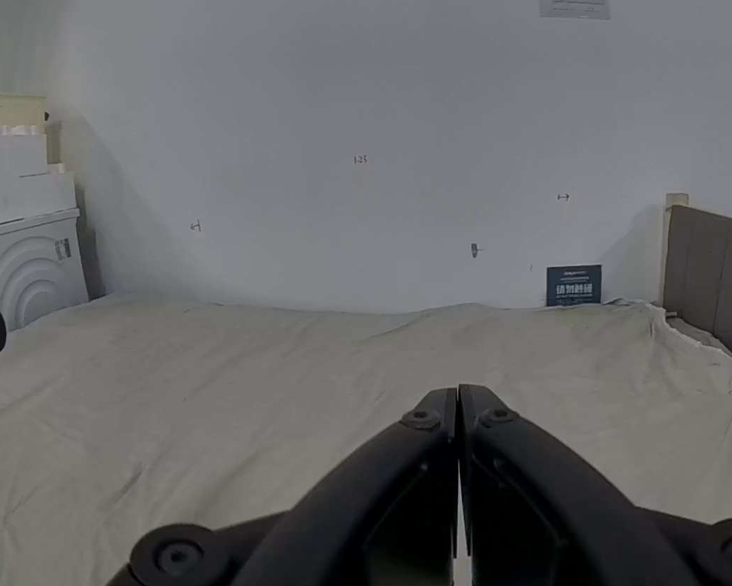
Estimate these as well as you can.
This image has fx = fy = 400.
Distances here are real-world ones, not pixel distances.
1. The point at x=367, y=213 and the point at x=414, y=375: distance? Tell me briefly.
roughly 56.8 centimetres
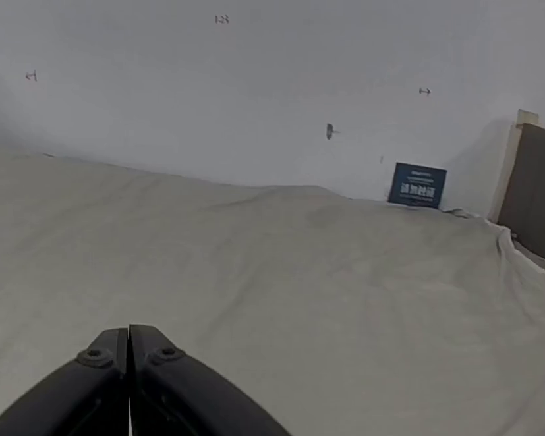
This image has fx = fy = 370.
2. The point at x=22, y=5 and the point at x=320, y=178: distance? Tell me briefly.
roughly 112.7 centimetres
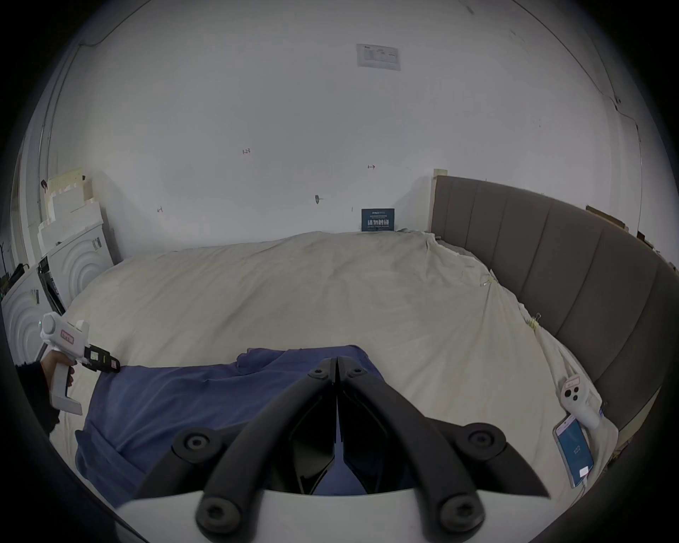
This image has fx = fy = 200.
3. The point at x=253, y=127 and the point at x=231, y=359: distance? Tell me briefly.
roughly 98.5 centimetres
